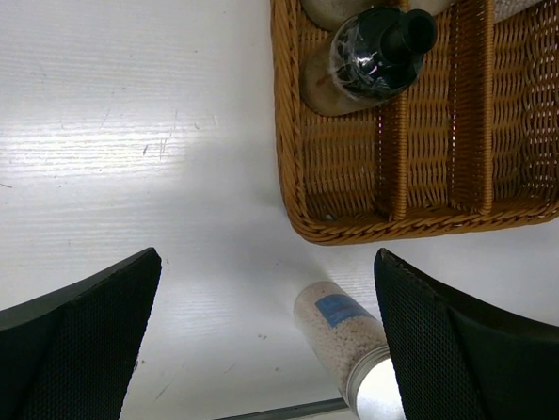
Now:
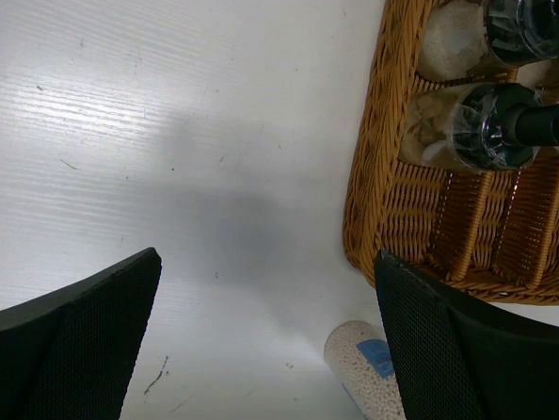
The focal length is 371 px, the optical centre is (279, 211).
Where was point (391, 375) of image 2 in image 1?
[341, 323]
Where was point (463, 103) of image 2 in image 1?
[337, 39]
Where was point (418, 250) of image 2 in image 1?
[366, 201]
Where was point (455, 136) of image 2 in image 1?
[337, 72]
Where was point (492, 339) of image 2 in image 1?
on the gripper
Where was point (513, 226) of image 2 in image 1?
[459, 156]
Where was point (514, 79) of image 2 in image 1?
[406, 2]
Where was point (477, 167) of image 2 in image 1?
[366, 98]
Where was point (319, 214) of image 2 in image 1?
[254, 184]
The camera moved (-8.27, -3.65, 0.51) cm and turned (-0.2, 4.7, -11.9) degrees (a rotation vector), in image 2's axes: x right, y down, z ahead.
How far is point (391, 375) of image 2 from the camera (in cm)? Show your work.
Match in image 1: (341, 323)
Lens distortion: small
Without the rotation = (341, 323) rotated by (0.2, -4.7, 11.9) degrees = (286, 328)
Disparity in x = 286 - 391 = -105 px
Pixels from centre = 286 - 279 = 7 px
Depth = (focal length * move right - pixels from centre * move ahead) / disparity = (371 * (-8.27) - 7 * 0.51) / (-105) = (-3068.17 - 3.57) / (-105) = -3071.74 / (-105) = 29.3 cm
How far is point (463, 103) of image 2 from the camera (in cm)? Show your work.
Match in image 1: (337, 39)
Lens distortion: small
Without the rotation = (337, 39) rotated by (0.2, -4.7, 11.9) degrees = (340, 52)
Disparity in x = 340 - 463 = -123 px
Pixels from centre = 340 - 279 = 61 px
Depth = (focal length * move right - pixels from centre * move ahead) / disparity = (371 * (-8.27) - 61 * 0.51) / (-123) = (-3068.17 - 31.11) / (-123) = -3099.28 / (-123) = 25.2 cm
